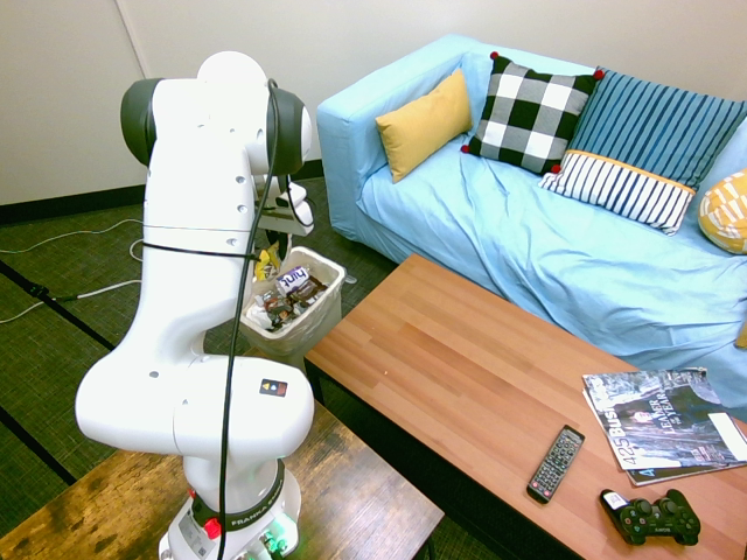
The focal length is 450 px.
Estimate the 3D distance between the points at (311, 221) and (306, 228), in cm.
2.5
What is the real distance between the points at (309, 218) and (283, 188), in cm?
15.4
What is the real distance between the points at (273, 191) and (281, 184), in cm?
2.2
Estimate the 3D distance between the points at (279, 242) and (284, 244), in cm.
1.3
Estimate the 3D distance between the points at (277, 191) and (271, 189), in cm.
1.4
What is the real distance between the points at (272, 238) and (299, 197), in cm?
15.7
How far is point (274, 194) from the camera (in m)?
0.935
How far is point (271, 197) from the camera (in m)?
0.943
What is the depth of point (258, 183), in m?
0.909
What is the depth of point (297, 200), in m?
1.033
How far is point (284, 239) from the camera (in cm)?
113.6
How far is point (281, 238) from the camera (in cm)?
112.8
